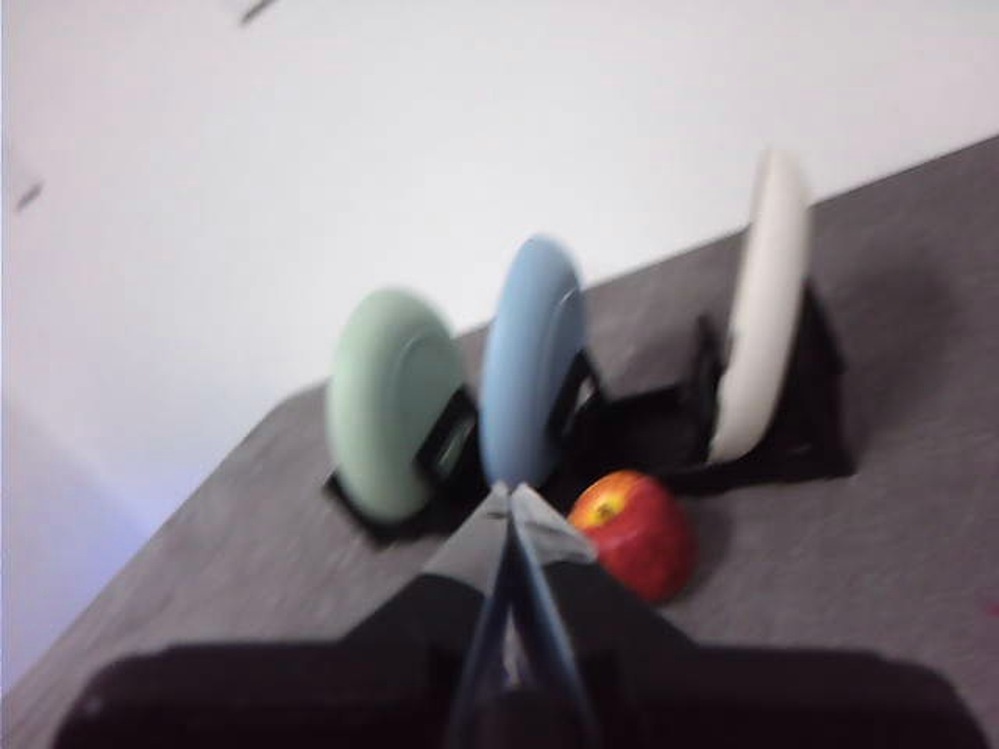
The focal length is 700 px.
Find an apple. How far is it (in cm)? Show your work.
Position in the image: (636, 526)
Opposite edges: (591, 484), (686, 579)
Span in the image = sqrt((686 - 591)^2 + (579 - 484)^2) = 134 px
Physical span ≈ 7.5 cm
Distance from the camera = focal length * physical span / span in the image = 700 * 7.5 / 134 = 39.2 cm
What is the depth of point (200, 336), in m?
1.11
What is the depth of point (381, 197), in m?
0.89
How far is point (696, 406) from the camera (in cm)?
49.0
